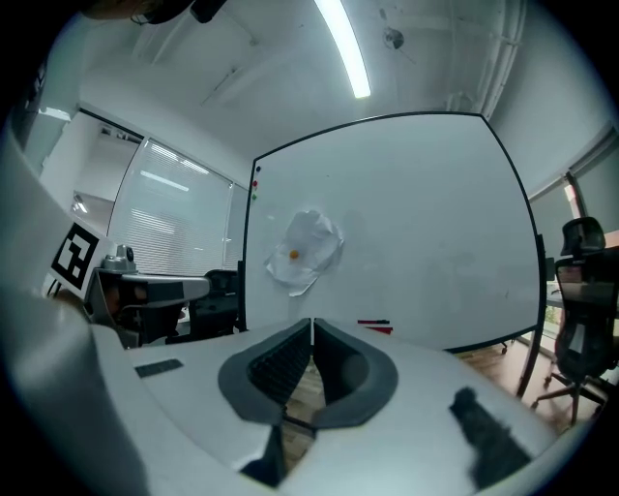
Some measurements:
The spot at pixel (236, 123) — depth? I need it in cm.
187.0
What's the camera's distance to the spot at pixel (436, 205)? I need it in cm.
35.9
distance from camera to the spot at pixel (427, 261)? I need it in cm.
35.4
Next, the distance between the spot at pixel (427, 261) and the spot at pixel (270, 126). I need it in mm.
3090
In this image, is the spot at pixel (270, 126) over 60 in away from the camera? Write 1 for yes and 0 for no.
1
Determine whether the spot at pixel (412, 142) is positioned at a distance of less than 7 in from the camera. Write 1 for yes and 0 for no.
0
